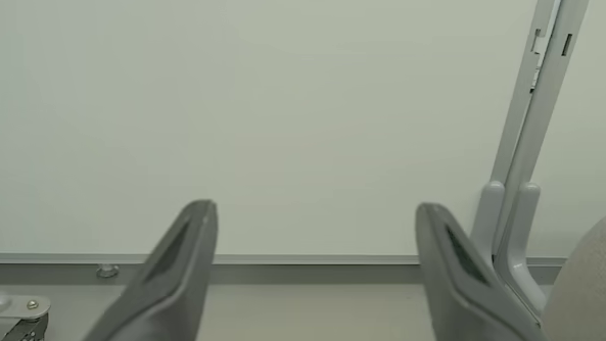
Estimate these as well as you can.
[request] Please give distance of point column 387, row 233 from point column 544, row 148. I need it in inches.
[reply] 12in
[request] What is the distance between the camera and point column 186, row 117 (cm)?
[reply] 76cm
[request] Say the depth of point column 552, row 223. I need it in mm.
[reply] 925mm
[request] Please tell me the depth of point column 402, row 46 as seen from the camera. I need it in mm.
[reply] 759mm
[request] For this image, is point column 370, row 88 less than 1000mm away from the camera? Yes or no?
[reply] Yes
